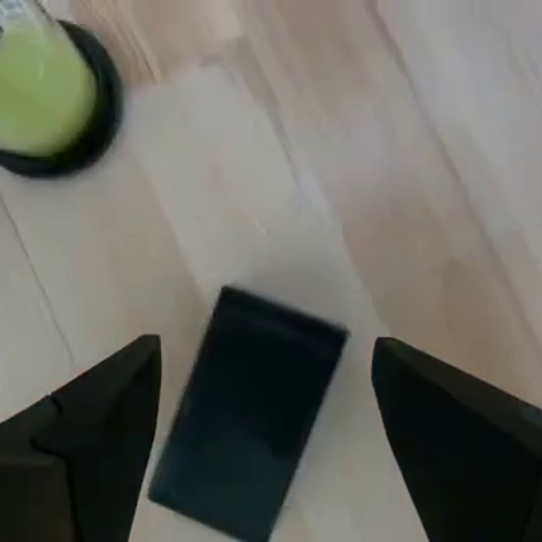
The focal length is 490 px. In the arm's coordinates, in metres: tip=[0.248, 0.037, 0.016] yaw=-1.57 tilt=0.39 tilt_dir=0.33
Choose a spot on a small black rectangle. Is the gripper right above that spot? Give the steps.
Small black rectangle: pixel (252, 407)
Where the gripper would land: (272, 343)
Error right in the image ≈ -0.006 m
Error up in the image ≈ -0.017 m
Image right, in the arm's axes = (cos(yaw), sin(yaw)) = (cos(-1.57), sin(-1.57)) = (0.001, -1.000)
Image up, in the arm's axes = (-sin(yaw), cos(yaw)) = (1.000, 0.001)
Move = error right × image right + error up × image up = -0.006 × (0.001, -1.000) + (-0.017) × (1.000, 0.001) = (-0.017, 0.006) m
Goal = tip + move = (0.248, 0.037) + (-0.017, 0.006) = (0.231, 0.043) m
Length of the move = √((-0.017)² + 0.006²) = 0.018 m
Lined up (within 0.02 m)? 0.018 < 0.02, so yes
